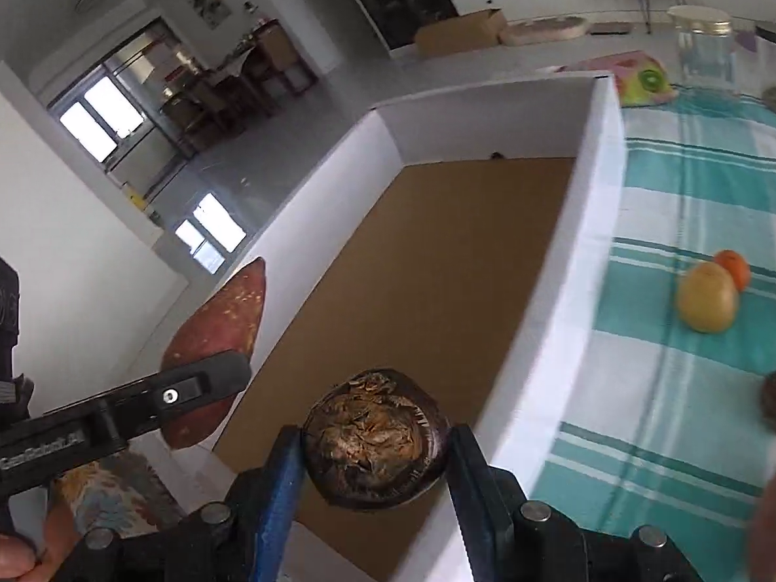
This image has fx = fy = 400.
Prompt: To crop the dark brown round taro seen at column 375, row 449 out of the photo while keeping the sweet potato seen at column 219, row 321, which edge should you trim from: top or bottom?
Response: bottom

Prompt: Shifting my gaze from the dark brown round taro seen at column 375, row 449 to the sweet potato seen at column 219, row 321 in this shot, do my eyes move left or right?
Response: left

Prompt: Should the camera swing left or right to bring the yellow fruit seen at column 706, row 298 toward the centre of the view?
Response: right

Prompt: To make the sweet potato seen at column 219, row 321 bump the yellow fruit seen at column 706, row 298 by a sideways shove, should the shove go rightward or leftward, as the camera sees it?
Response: rightward

